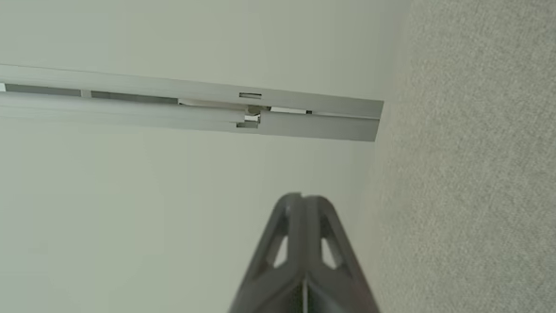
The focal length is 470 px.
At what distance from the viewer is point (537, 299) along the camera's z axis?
0.654 ft

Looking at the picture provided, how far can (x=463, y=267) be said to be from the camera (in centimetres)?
26.6

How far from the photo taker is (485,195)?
0.25 meters

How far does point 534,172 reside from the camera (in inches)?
8.14

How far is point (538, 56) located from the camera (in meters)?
0.21

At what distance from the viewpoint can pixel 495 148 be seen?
240 mm

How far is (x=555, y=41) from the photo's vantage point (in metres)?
0.20
